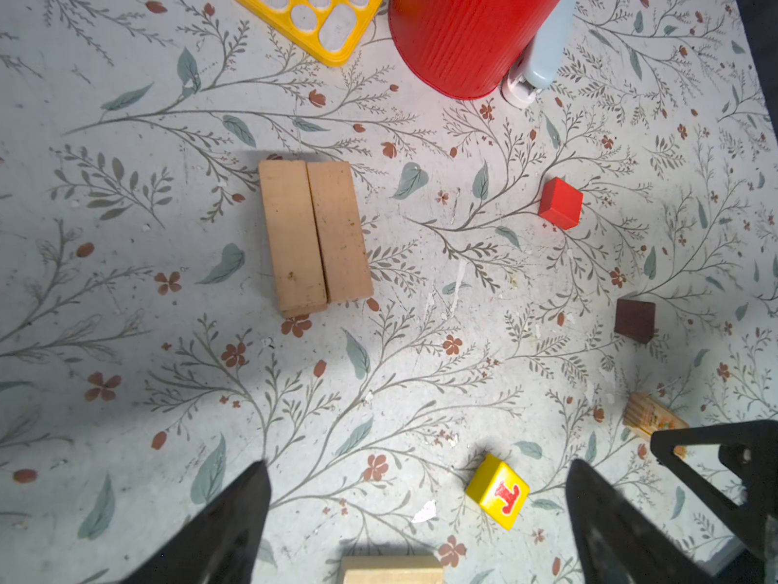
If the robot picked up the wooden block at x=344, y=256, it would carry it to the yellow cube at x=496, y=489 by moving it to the right in the frame.
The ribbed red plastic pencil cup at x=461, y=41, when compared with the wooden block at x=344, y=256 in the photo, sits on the right.
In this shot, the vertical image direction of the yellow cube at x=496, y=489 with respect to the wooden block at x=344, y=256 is down.
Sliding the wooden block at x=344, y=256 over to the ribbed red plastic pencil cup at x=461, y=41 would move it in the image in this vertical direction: up.
